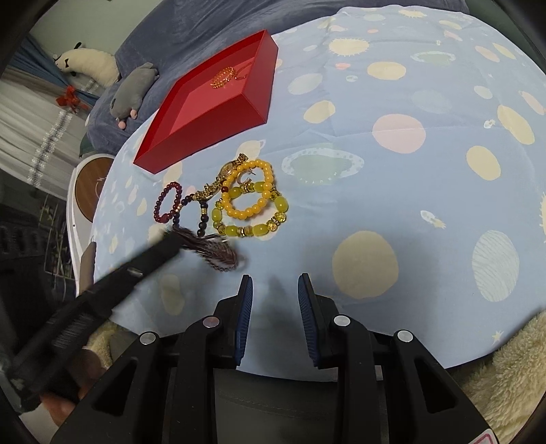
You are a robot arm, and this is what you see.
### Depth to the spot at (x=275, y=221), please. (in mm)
172 millimeters

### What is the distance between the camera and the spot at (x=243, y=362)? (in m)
0.150 meters

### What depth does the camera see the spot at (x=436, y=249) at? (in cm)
10.8 centimeters

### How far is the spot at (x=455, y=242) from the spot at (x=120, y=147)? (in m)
1.520 meters

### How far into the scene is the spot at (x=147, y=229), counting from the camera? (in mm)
282 millimeters

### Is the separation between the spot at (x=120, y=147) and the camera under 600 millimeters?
nope

